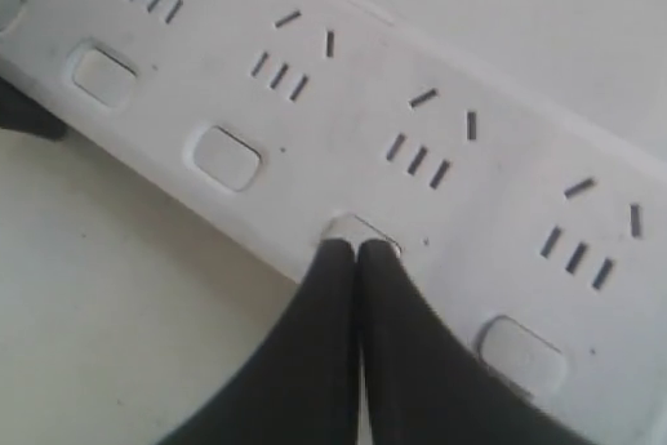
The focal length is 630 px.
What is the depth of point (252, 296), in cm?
17.9
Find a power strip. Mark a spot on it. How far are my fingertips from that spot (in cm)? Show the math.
Where the fingertips would meet: pixel (340, 326), depth ≈ 12.0 cm
Power strip: pixel (299, 116), depth ≈ 15.0 cm
Forward = object depth - fingertip depth = 15.0 - 12.0 = 3.0 cm
Right of the fingertips ≈ -1.0 cm
Down from the fingertips ≈ -4.2 cm
Distance = sqrt(forward^2 + right^2 + down^2) = sqrt(3.0^2 + (-1.0)^2 + (-4.2)^2) = 5.3 cm
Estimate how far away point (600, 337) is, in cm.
12.7
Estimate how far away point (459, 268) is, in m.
0.134
